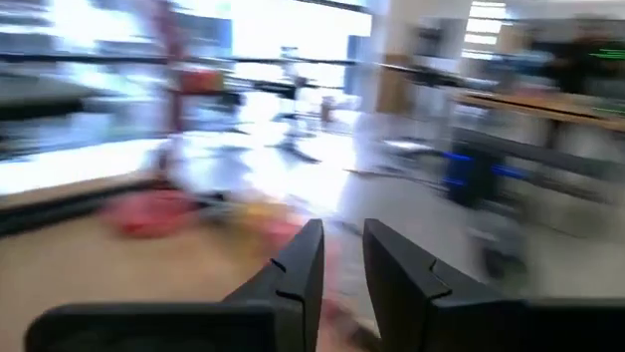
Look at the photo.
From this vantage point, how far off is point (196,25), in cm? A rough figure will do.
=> Estimated at 332 centimetres.
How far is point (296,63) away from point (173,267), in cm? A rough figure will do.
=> About 374 centimetres, straight-line.
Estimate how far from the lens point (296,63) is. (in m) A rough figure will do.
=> The camera is 3.91 metres from point (296,63).
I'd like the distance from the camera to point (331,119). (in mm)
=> Approximately 4240 millimetres.
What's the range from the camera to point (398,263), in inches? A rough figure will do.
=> 3 inches or so.
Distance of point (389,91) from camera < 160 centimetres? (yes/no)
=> no
